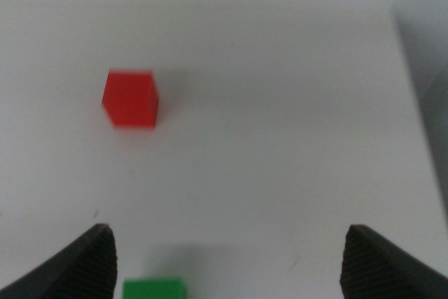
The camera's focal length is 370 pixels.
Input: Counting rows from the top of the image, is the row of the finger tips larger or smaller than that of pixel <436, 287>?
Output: smaller
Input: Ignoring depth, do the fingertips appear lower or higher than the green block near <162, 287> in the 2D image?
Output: higher
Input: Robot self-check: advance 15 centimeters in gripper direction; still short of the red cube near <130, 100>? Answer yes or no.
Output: yes
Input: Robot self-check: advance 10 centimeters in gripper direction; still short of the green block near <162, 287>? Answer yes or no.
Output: yes
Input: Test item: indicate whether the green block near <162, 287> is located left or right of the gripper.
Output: left
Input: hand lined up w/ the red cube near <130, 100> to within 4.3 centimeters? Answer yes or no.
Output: no
